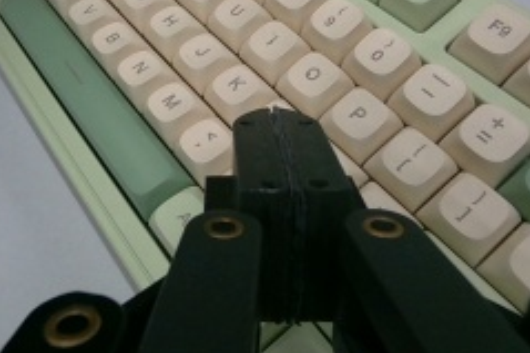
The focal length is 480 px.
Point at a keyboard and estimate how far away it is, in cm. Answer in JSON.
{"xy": [508, 118], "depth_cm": 12.4}
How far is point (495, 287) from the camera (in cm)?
11.1
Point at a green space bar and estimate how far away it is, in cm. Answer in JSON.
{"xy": [149, 178], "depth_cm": 14.0}
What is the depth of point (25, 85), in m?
0.176
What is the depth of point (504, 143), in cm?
12.2
